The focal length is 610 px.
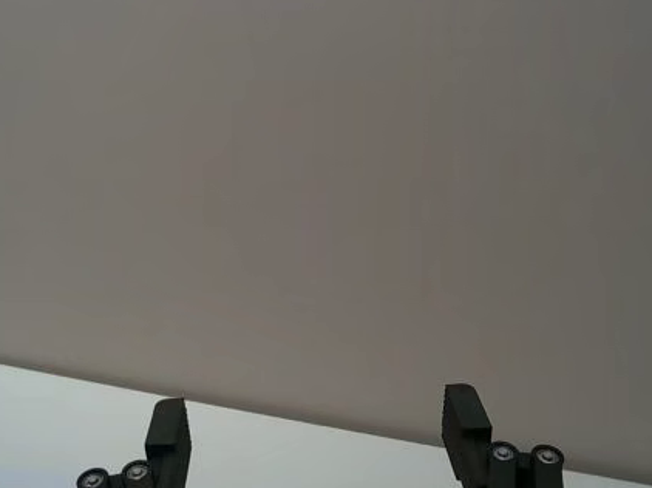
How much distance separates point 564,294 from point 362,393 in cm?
15.2

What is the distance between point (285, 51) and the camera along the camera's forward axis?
0.351m

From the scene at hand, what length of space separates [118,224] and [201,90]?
0.120m

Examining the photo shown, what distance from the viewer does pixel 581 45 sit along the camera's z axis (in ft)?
1.023

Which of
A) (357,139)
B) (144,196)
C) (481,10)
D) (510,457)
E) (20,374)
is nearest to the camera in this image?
(510,457)

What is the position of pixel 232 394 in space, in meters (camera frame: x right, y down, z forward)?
(-0.071, 0.115, 0.458)

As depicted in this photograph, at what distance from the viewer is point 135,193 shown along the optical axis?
1.353 ft

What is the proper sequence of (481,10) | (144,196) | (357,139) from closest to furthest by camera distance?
1. (481,10)
2. (357,139)
3. (144,196)

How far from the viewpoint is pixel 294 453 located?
0.411m

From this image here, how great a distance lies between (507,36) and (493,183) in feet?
0.259

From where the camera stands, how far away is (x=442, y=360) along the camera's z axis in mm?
402

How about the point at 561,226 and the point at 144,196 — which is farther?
the point at 144,196

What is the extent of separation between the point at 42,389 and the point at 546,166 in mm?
392

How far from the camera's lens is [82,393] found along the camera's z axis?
0.459m

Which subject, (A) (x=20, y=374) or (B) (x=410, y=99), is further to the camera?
(A) (x=20, y=374)

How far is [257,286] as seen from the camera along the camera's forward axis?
1.365 feet

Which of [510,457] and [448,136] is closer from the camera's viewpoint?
[510,457]

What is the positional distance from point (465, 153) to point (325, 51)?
0.098 metres

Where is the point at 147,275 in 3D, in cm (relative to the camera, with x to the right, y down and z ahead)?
(-13.0, 2.3, 43.6)

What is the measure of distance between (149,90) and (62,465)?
0.252 meters

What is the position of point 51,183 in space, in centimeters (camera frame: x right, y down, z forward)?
(-19.7, -4.4, 42.7)

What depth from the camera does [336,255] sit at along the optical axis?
39.2 cm

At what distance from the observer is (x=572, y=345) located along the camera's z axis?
0.375m
